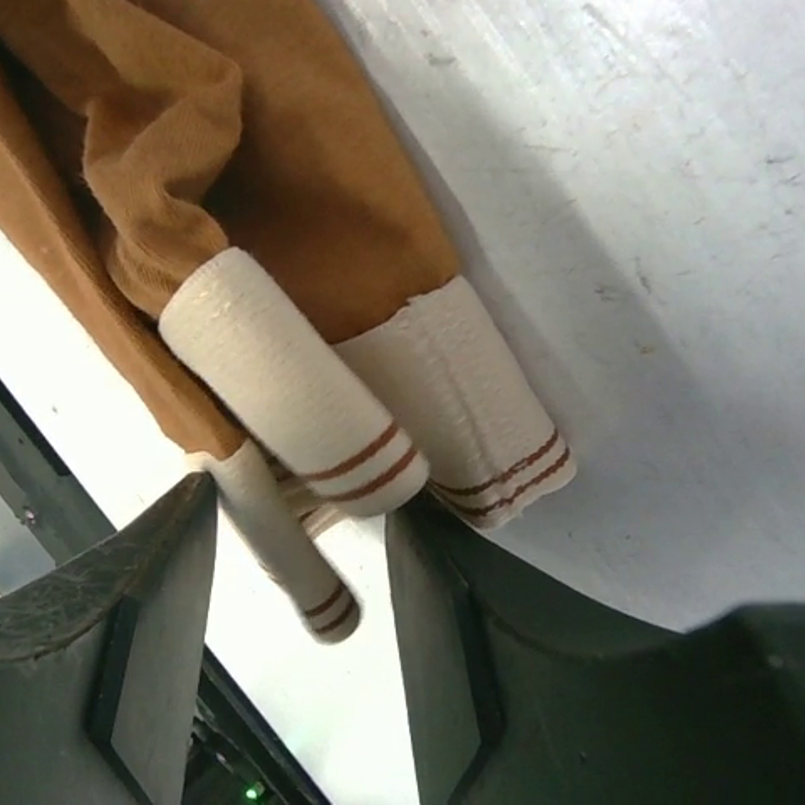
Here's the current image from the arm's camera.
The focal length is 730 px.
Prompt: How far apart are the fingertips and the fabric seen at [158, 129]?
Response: roughly 7.6 cm

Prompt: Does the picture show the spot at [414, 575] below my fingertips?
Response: yes

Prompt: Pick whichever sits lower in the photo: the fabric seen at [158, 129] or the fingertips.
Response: the fingertips

